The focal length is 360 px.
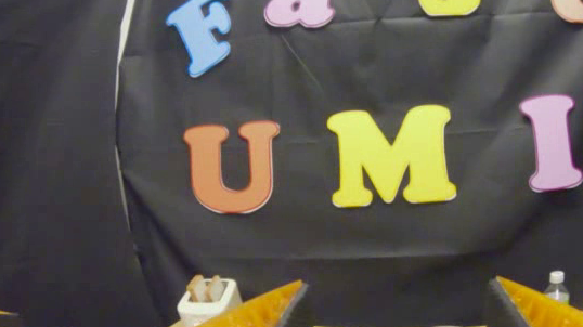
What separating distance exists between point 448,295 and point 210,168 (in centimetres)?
82.0

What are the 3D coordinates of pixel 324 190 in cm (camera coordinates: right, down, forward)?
(9.3, 8.6, 99.8)

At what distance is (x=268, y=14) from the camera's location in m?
1.025

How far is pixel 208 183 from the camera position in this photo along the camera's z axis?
3.493ft

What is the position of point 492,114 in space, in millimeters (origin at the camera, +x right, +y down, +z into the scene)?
(547, -156, 838)

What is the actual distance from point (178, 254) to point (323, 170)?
596 millimetres

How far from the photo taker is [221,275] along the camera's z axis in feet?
3.516

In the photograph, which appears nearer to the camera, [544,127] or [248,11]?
[544,127]

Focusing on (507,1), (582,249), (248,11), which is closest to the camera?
(582,249)

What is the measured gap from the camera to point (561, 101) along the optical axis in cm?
74.7

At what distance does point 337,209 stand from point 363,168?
6.05 inches

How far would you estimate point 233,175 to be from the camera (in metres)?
1.052

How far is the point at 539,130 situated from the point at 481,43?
338mm

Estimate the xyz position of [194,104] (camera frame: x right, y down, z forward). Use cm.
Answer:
(-32.0, -20.5, 108.1)

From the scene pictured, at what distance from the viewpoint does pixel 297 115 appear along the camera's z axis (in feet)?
3.346

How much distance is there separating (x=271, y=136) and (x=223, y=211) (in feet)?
0.978

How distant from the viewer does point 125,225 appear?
1056mm

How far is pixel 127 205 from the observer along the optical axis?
1086mm

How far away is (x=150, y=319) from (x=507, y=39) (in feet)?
5.233

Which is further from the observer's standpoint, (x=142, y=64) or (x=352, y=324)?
(x=142, y=64)

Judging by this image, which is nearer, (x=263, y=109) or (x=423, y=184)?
(x=423, y=184)

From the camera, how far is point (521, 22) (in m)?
0.796

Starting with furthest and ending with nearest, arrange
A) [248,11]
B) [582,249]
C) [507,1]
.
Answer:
[248,11] → [507,1] → [582,249]
